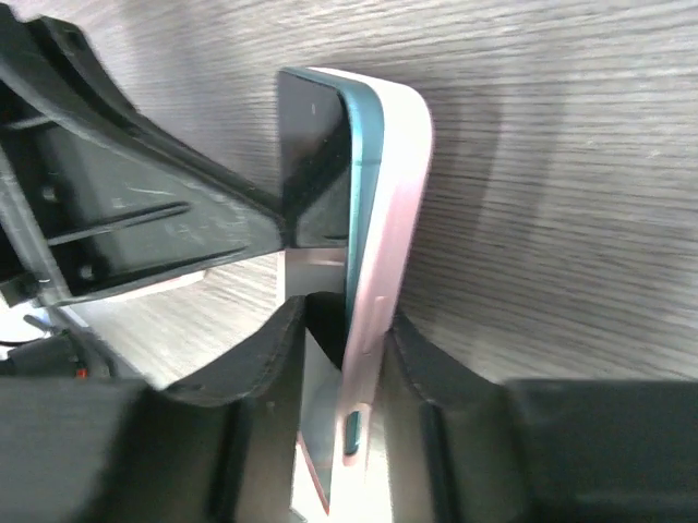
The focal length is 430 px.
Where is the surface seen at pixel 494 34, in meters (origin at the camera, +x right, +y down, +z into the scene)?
(0.037, -0.058, 0.109)

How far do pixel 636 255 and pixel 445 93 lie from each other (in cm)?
6.6

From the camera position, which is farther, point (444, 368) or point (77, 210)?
point (77, 210)

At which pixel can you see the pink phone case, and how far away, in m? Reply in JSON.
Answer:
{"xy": [398, 196], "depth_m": 0.093}

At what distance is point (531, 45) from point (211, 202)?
110 millimetres

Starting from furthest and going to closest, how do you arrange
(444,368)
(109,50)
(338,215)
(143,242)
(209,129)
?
(109,50), (209,129), (143,242), (338,215), (444,368)

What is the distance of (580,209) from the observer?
0.348ft

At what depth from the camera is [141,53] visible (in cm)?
23.1

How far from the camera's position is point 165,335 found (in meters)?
0.313

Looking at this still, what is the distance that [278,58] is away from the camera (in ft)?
0.533

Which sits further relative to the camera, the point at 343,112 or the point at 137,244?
the point at 137,244

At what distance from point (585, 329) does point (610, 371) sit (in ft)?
0.040

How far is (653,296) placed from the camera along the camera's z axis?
0.329ft

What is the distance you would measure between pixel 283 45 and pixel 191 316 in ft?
0.596

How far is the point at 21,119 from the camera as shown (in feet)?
0.454

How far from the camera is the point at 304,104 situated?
125 millimetres

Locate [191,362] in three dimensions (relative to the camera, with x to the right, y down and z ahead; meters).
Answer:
(-0.110, 0.070, 0.294)

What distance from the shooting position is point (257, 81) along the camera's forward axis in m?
0.174
